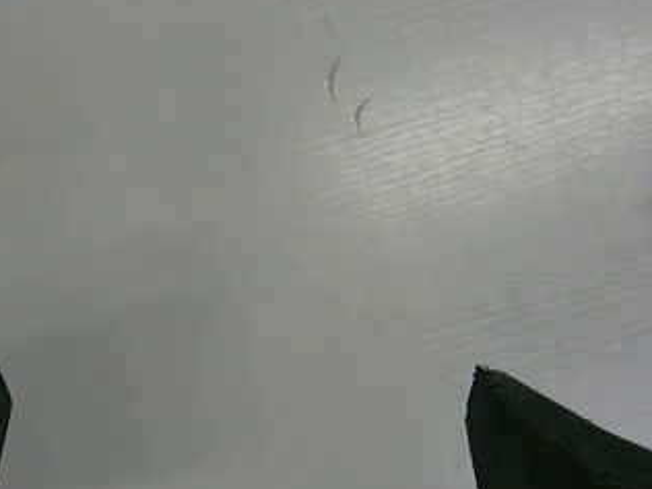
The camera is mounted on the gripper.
Depth estimate for pixel [29, 1], please.
Answer:
292 millimeters
Along the viewing direction, how far away is pixel [221, 29]?
Answer:
304 millimeters
What's the as-the-crow-flies distance from pixel [221, 29] to pixel [29, 1]?
Answer:
71 millimeters
depth of pixel [574, 73]
Answer:
327 millimeters
What's the distance from my viewpoint to pixel [110, 147]?
Answer:
300 millimeters
the camera and pixel [537, 64] more than 810 millimeters apart?
Answer:
Nope
Depth estimate for pixel [182, 428], please.
Answer:
311 millimeters
